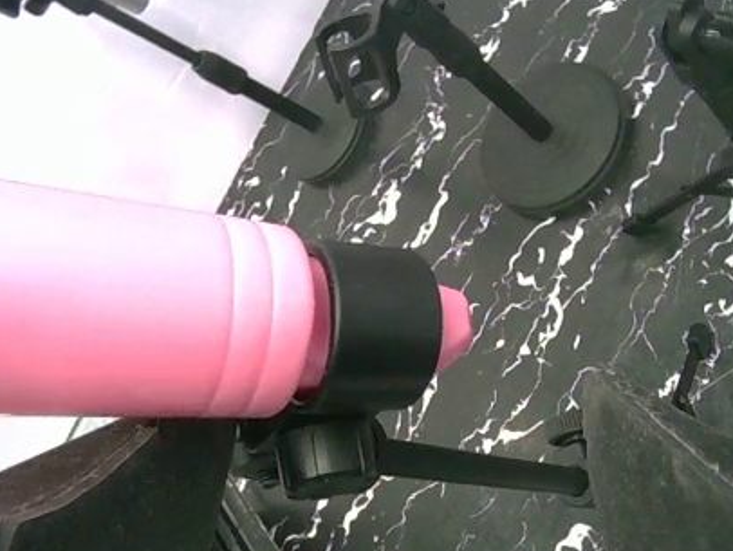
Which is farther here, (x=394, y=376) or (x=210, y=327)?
(x=394, y=376)

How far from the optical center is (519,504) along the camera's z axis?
45.4cm

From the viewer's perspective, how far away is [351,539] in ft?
1.79

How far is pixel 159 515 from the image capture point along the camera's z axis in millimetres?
105

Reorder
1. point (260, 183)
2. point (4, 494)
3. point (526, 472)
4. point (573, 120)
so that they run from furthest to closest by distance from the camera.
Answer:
point (260, 183), point (573, 120), point (526, 472), point (4, 494)

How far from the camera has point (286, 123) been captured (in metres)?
0.75

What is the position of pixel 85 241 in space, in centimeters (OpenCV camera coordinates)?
(-3.6, -0.4, 9.5)

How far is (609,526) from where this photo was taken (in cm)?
12.5

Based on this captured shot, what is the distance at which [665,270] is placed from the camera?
426mm

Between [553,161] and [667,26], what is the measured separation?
0.24m

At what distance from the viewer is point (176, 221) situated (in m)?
0.10

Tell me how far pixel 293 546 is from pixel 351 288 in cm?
52.1

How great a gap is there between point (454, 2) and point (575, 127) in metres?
0.21

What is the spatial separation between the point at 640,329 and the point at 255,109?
1.758 feet

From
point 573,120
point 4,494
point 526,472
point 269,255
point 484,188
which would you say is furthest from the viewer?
point 484,188

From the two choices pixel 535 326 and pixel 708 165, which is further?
pixel 535 326

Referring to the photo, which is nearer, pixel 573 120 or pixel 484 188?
pixel 573 120

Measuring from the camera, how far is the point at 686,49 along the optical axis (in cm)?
24.1

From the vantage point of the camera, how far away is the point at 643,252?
0.44 meters

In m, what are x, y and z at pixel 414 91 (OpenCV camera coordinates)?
(0.043, -0.162, 0.626)

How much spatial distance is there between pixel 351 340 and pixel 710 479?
5.8cm

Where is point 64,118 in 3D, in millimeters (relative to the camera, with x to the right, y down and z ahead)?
(-298, -155, 723)

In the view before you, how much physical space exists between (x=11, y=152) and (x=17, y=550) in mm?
730
